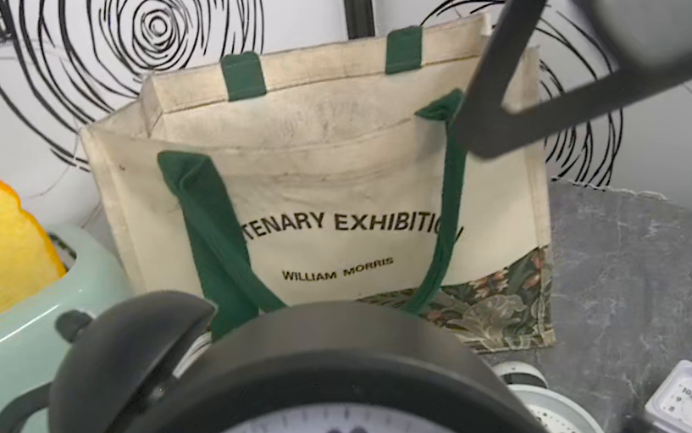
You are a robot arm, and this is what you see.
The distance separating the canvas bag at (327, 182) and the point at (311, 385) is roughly 28 centimeters.
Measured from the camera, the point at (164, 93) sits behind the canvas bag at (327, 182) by 13 centimeters.
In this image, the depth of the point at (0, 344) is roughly 33 centimeters.
